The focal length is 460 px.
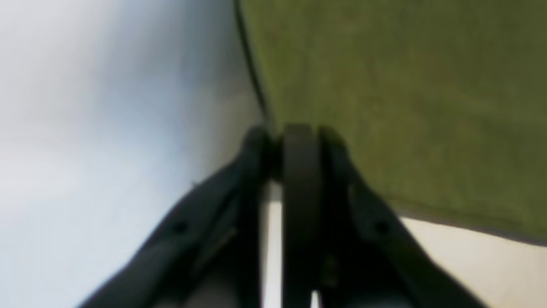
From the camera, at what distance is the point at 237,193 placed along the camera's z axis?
0.308 ft

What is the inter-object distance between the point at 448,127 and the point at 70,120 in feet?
0.40

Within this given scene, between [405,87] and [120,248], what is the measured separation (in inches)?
4.18

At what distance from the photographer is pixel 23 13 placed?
14.0cm

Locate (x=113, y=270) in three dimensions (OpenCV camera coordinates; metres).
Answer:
(-0.047, 0.034, 0.133)

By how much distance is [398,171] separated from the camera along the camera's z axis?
0.15m

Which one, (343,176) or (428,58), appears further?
(428,58)

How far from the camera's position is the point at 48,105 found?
137mm

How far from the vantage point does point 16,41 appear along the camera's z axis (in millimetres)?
138

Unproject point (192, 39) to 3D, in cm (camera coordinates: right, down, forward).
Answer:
(-2.6, -3.6, 14.8)

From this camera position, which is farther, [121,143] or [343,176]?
[121,143]

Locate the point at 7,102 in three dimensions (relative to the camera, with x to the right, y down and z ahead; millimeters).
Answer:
(-77, -14, 135)

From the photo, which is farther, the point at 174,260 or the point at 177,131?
the point at 177,131

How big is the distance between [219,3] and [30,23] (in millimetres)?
57

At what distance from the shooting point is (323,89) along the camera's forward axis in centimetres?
14.9

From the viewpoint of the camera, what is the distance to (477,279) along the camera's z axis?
0.16 m

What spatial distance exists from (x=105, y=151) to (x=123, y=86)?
2.1 cm

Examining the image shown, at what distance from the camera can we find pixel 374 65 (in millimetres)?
155

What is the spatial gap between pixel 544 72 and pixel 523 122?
22mm

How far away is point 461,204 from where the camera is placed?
15.6 centimetres

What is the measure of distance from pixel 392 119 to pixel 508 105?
0.05 meters
